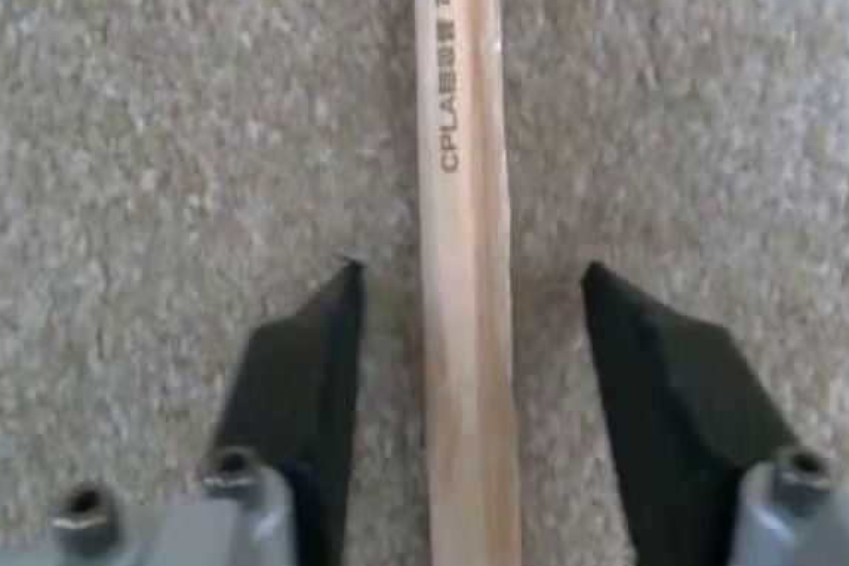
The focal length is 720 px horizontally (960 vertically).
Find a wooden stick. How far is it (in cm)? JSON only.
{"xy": [460, 92], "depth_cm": 11.8}
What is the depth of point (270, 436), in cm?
8.5
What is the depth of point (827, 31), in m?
0.137
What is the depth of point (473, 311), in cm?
11.7
